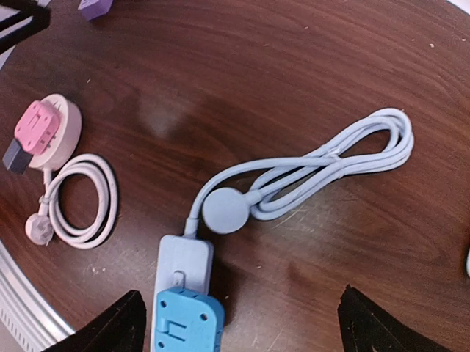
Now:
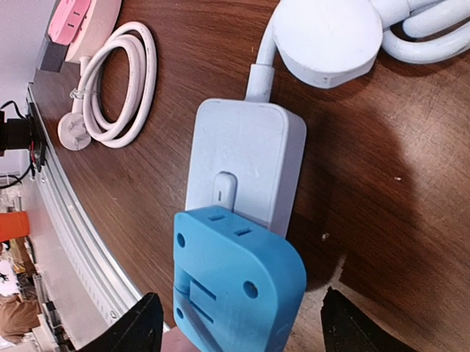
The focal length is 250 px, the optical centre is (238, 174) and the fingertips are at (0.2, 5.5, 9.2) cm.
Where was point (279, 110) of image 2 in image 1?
[203, 242]
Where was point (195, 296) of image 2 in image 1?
[173, 331]
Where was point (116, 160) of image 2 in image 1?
[80, 256]
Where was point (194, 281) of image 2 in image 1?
[172, 322]
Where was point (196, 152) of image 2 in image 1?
[161, 262]
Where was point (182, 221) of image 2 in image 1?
[164, 295]
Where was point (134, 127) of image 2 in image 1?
[101, 236]
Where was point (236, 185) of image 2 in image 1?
[185, 276]
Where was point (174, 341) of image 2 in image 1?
out of view
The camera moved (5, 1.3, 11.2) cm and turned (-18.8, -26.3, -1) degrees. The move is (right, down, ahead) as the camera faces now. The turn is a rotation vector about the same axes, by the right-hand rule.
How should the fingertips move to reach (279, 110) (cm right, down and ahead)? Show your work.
Match in image 1: (203, 242)
Lens distortion: too large to triangulate
Depth by eye: about 8.5 cm
Right of the camera = (x - centre x) * depth / focal length = (279 - 238) * 8.5 / 250 = 1.4 cm
Down from the camera = (y - centre y) * depth / focal length = (110 - 174) * 8.5 / 250 = -2.2 cm
From the fingertips = (right, down, depth) - fingertips = (1.4, -2.2, 8.5) - (0.2, 5.5, 9.2) = (1.2, -7.7, -0.7) cm
Between the fingers? no
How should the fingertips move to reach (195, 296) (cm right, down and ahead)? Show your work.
Match in image 1: (173, 331)
Lens distortion: too large to triangulate
Depth by eye: about 8.8 cm
Right of the camera: about -1.7 cm
Down from the camera: about 4.8 cm
From the fingertips = (right, down, depth) - fingertips = (-1.7, 4.8, 8.8) - (0.2, 5.5, 9.2) = (-1.9, -0.7, -0.4) cm
Between the fingers? yes
